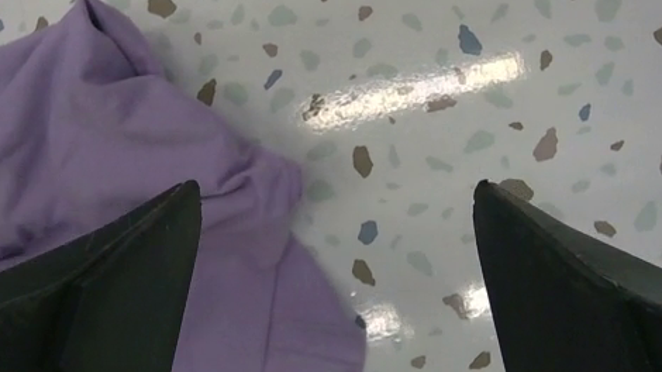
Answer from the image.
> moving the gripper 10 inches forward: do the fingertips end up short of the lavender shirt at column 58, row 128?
no
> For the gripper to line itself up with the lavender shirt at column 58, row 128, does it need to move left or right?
left
